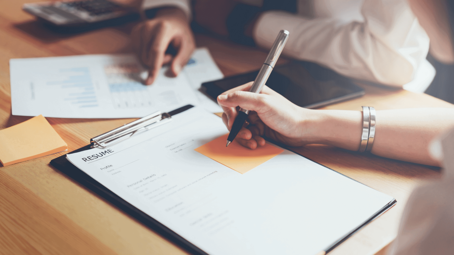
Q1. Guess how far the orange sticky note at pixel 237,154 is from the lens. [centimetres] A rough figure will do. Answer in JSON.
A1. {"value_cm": 48}

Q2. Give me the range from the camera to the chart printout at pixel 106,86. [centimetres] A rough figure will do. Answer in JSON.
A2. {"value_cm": 62}

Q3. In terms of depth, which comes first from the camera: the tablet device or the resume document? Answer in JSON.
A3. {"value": "resume document"}

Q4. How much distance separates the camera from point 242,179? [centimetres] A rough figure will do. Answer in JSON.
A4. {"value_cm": 44}

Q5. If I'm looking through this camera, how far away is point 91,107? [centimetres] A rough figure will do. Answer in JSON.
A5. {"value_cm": 57}

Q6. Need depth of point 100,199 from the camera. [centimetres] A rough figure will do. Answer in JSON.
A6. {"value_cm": 42}

